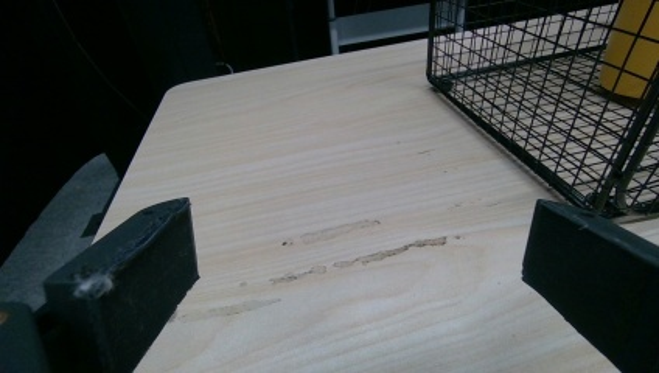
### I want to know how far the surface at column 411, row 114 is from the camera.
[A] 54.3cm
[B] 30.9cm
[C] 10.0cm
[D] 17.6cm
[B] 30.9cm

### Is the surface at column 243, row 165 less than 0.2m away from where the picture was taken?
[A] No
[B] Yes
[A] No

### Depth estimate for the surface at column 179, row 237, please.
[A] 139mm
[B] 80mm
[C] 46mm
[B] 80mm

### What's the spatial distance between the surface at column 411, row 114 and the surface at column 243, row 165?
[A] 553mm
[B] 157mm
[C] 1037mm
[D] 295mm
[B] 157mm

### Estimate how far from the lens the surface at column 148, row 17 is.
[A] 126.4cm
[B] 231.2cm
[A] 126.4cm

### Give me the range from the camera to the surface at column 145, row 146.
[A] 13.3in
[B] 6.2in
[A] 13.3in

